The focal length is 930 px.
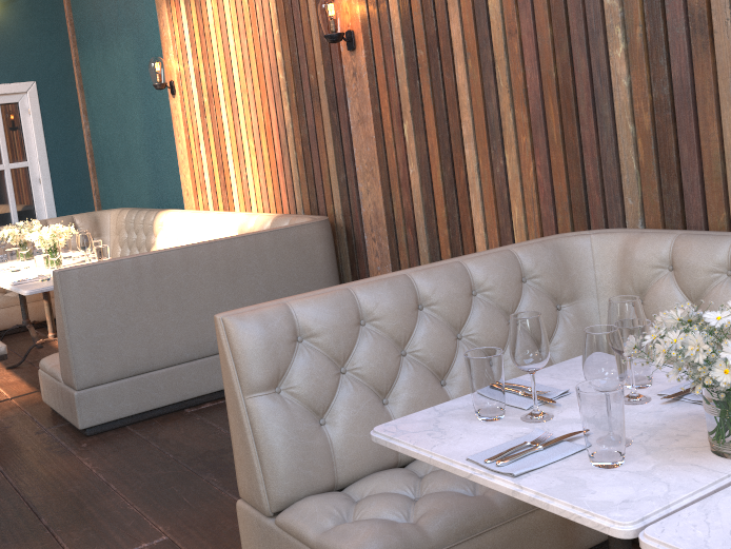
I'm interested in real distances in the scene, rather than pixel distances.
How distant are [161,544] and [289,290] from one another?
82.0 inches

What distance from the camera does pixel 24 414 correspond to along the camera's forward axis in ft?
17.4

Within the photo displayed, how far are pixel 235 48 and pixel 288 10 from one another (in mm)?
840

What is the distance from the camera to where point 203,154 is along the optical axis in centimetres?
714

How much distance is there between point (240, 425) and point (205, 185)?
180 inches

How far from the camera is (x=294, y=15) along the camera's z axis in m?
5.58

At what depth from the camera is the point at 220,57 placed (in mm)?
6567

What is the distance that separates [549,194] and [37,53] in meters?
7.08

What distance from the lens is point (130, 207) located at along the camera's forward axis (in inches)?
357

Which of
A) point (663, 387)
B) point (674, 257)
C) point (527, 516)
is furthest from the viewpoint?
point (674, 257)

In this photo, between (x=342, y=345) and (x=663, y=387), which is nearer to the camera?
(x=663, y=387)

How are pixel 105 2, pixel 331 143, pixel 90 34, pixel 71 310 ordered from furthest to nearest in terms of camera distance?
1. pixel 90 34
2. pixel 105 2
3. pixel 331 143
4. pixel 71 310

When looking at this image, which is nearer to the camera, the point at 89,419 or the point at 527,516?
the point at 527,516

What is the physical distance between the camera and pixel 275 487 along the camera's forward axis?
284 cm

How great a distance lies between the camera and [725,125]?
326cm

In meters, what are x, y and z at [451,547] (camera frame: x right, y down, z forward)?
(0.23, 0.73, 2.59)

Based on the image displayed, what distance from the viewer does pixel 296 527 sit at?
8.90 ft

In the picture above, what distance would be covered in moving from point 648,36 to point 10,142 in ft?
25.0

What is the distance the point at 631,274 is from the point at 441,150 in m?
1.46

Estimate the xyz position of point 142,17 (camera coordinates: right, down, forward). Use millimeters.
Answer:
(-1923, -2215, 7862)

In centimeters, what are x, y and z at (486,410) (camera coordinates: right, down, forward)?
(28, 31, 220)

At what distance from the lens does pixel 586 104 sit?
378 centimetres

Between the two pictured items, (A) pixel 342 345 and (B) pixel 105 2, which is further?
(B) pixel 105 2
